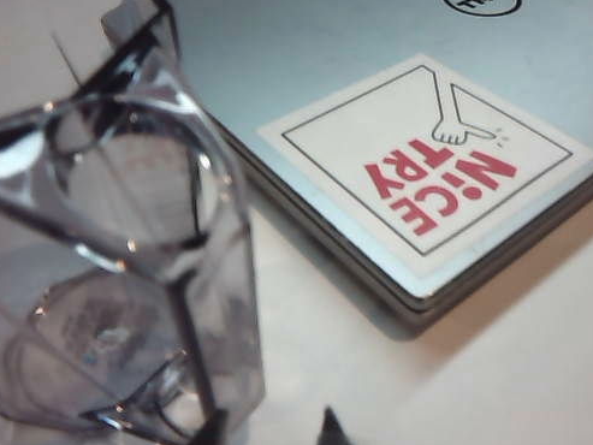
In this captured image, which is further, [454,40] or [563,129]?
[454,40]

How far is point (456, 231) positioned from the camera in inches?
6.75

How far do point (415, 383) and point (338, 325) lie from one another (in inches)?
1.17

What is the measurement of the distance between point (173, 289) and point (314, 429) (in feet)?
0.301

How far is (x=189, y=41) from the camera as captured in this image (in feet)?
0.850

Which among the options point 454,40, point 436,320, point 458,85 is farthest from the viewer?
point 454,40

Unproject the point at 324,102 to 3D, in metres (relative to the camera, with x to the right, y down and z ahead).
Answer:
(0.011, -0.049, 0.221)

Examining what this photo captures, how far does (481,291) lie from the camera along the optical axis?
0.589 feet

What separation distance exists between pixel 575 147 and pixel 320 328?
0.115 metres

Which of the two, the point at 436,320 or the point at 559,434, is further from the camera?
the point at 436,320

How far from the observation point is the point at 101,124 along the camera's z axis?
0.281ft

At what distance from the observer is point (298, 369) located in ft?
0.540

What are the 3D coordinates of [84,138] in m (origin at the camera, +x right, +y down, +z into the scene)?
(-0.031, -0.012, 0.084)

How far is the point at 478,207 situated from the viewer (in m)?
0.178

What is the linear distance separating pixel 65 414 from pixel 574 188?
6.77 inches

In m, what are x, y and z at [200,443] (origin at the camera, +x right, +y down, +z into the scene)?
(-0.015, 0.034, 0.086)

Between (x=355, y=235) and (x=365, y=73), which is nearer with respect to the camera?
(x=355, y=235)

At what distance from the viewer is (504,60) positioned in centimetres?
23.7

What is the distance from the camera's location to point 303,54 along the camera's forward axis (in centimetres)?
24.8

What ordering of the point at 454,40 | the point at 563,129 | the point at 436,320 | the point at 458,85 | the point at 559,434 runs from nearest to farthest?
the point at 559,434 → the point at 436,320 → the point at 563,129 → the point at 458,85 → the point at 454,40

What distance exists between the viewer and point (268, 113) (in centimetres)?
21.8

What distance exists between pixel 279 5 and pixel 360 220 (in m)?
0.155
